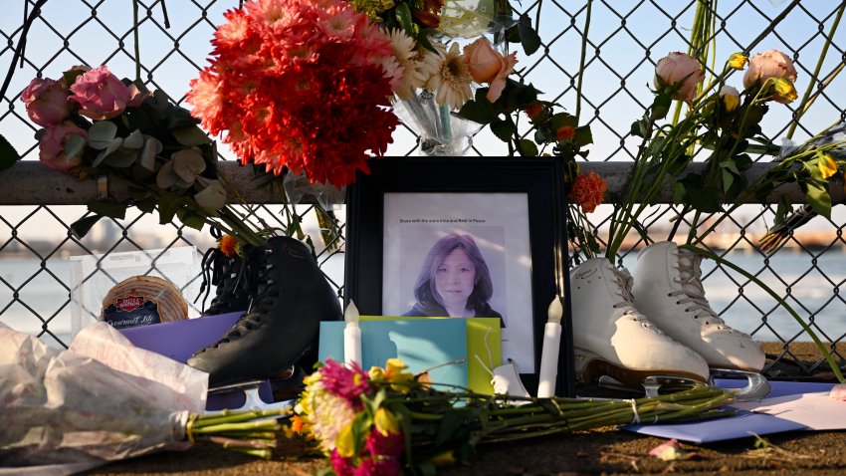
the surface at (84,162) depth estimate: 1.85m
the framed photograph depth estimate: 1.82m
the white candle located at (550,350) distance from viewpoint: 1.70m
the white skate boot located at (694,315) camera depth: 1.86m
